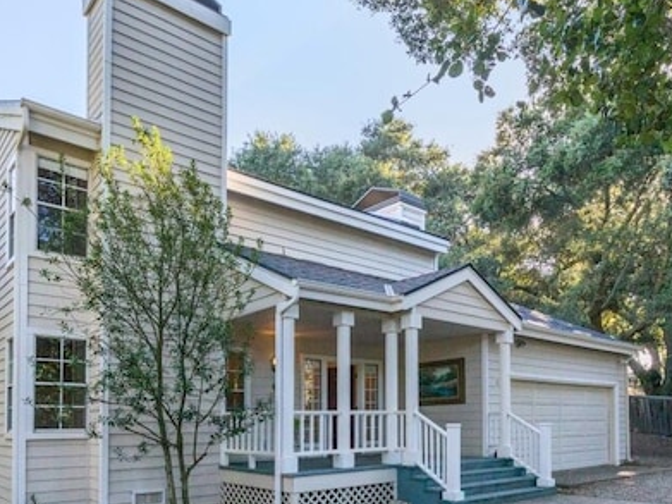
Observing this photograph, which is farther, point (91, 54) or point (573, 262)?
point (573, 262)

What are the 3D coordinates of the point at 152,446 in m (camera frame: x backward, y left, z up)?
(-8.52, 2.38, -2.53)

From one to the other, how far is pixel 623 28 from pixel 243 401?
766cm

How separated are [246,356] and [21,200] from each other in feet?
11.4

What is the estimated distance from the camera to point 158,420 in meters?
7.86

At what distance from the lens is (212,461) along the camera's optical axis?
9127mm

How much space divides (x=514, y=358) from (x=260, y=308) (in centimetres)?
550

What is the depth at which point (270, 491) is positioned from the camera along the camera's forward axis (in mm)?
8351

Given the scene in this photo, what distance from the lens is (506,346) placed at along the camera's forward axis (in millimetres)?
10738

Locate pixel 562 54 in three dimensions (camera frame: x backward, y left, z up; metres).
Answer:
(-4.86, -1.67, 1.45)

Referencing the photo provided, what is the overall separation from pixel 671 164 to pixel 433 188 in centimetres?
1597

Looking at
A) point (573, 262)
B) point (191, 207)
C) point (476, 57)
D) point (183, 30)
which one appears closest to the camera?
point (476, 57)

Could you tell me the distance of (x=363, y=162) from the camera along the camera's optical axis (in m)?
27.1

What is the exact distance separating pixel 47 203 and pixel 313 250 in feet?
14.8

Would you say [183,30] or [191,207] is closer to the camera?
[191,207]

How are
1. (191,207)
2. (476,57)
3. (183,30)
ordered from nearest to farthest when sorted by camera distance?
1. (476,57)
2. (191,207)
3. (183,30)

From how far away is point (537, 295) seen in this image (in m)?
24.4

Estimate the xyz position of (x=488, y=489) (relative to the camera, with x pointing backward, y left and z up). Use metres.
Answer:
(-9.24, -2.19, -3.39)

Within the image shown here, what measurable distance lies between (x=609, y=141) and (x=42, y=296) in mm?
14602

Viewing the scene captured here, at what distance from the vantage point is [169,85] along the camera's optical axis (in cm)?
949

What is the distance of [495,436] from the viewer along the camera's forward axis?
10.9 m

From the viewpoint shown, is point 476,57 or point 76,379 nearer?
point 476,57

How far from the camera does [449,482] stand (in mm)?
8665
